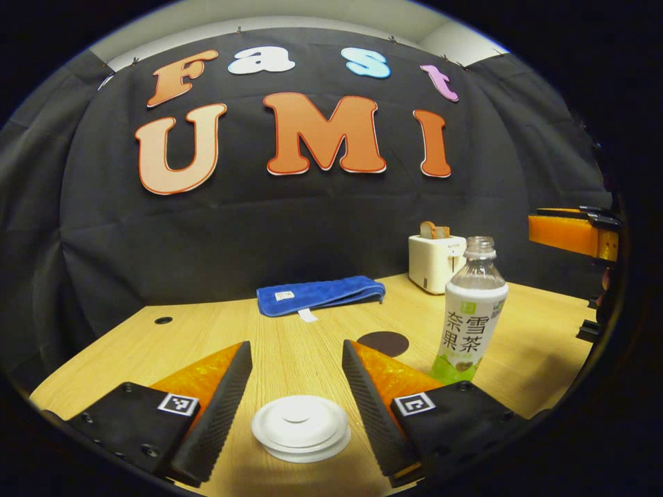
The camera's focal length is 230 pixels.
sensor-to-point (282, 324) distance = 50.2 centimeters.
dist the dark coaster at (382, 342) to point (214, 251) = 54.0 centimeters.
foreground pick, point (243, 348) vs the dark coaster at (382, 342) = Point (243, 348).
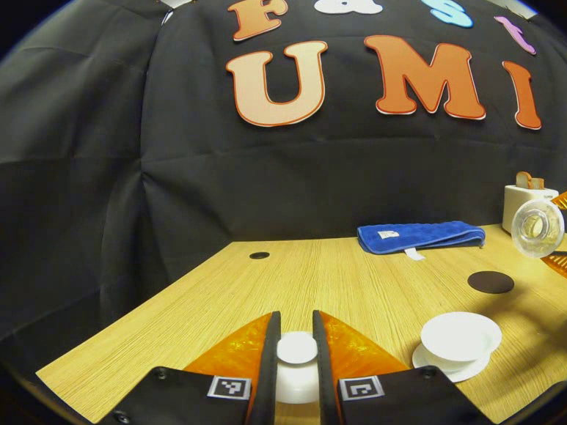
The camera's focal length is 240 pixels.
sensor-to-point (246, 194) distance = 74.6 centimeters.
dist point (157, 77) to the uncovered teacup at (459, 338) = 105.0 centimeters.
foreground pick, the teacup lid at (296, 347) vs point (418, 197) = The teacup lid at (296, 347).
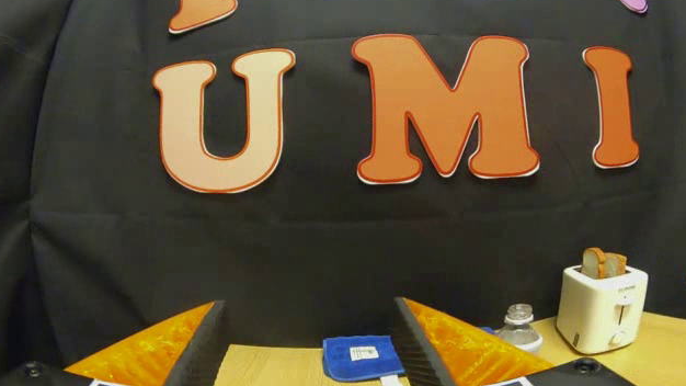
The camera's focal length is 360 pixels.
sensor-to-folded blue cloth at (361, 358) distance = 61.0 centimeters.
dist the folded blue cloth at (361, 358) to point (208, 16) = 88.1 centimeters.
